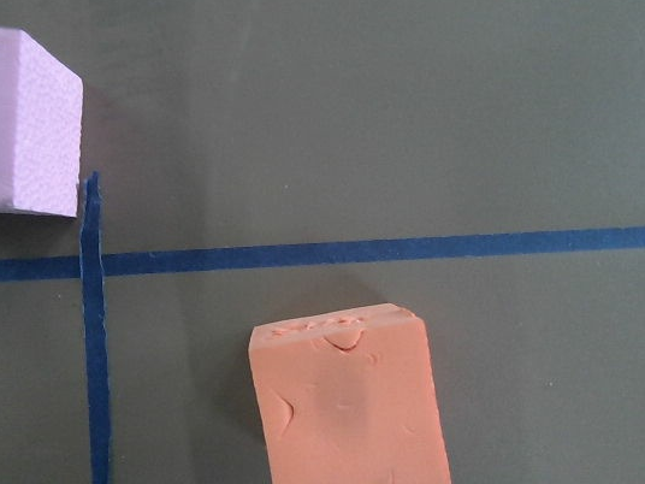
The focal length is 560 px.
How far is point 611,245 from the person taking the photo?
26.5cm

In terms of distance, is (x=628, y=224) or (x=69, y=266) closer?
(x=69, y=266)

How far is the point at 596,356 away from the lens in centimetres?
26.3

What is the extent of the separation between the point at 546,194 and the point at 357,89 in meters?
0.099

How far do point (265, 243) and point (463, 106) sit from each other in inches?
4.32

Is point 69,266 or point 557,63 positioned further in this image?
point 557,63

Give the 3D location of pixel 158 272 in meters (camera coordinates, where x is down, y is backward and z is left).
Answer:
(0.014, -0.245, 0.073)

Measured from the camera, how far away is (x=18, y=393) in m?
0.238

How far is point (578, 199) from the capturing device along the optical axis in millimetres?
264

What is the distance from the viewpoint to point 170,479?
9.58 inches

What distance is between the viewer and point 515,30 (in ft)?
0.860

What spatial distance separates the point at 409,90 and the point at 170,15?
0.112 metres

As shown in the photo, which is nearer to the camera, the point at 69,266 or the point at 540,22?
the point at 69,266

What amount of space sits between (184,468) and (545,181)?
0.686 ft

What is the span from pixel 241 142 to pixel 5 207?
10.2 centimetres

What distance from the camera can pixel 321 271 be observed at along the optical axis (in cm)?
25.2

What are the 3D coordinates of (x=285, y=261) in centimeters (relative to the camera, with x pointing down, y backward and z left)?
(0.9, -25.0, 1.7)

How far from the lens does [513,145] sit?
26.1cm

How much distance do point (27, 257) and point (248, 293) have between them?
9.8 centimetres

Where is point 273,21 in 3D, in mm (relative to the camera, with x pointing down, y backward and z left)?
(-99, -252, 22)

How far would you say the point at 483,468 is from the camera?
25.7cm
